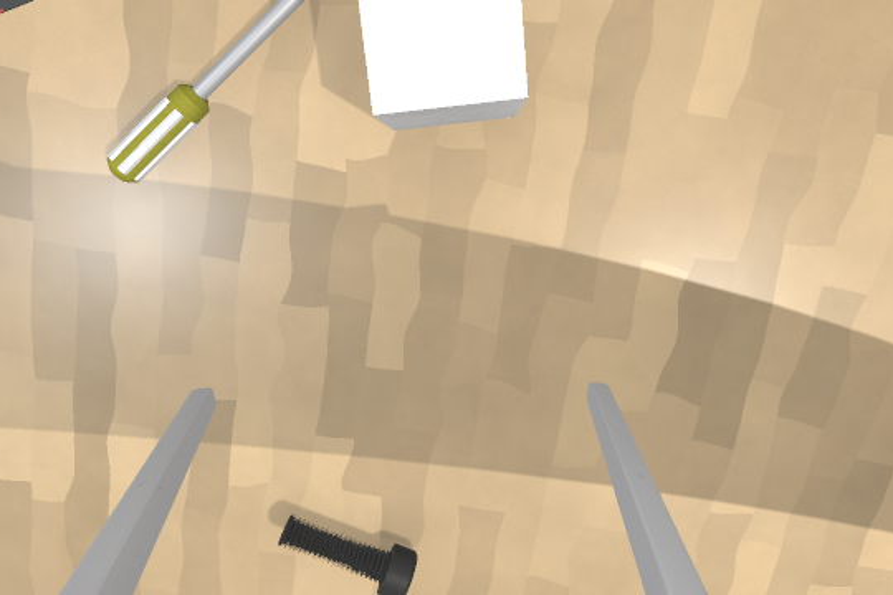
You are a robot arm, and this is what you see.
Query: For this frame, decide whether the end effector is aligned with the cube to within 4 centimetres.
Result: no
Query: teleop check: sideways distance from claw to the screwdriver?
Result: left by 9.7 centimetres
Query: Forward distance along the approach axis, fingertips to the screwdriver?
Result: 14.2 centimetres
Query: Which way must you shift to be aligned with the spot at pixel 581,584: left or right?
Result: right
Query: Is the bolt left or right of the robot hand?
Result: left
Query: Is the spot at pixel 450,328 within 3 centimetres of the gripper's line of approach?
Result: no
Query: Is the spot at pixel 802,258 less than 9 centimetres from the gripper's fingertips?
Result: no
